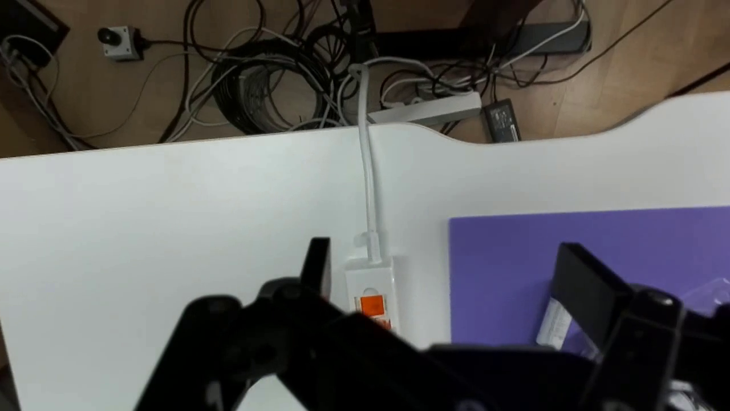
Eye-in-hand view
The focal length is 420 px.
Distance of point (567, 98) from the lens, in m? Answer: Approximately 1.127 m.
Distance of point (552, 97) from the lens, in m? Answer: Approximately 1.129 m.
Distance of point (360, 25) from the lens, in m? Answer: Approximately 1.087 m.
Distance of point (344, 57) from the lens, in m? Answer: Approximately 1.140 m.
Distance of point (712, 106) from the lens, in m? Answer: Approximately 0.398 m.
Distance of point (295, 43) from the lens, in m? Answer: Approximately 1.136 m.
